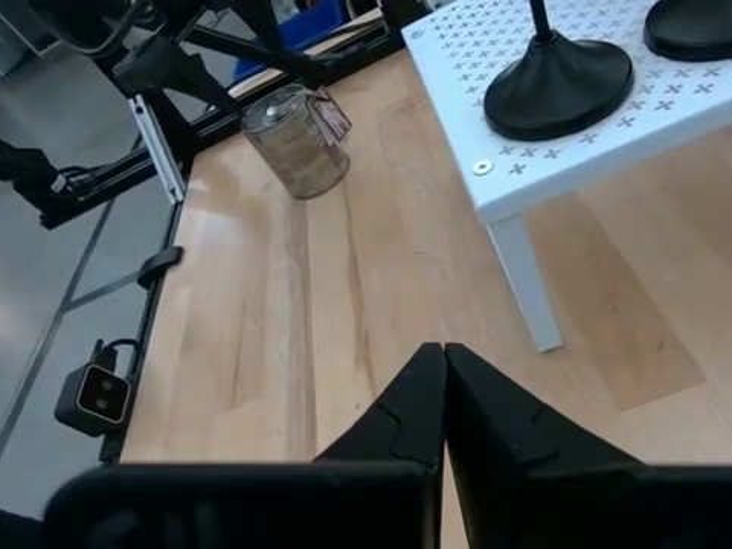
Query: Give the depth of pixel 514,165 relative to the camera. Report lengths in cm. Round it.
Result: approximately 22 centimetres
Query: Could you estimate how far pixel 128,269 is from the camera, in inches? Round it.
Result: approximately 93 inches
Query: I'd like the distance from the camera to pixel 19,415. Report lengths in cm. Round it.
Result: approximately 199 centimetres
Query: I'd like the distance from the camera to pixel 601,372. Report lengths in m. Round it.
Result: approximately 0.28 metres
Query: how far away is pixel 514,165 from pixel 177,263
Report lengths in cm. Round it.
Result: approximately 45 centimetres
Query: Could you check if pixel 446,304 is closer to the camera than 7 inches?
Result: nope
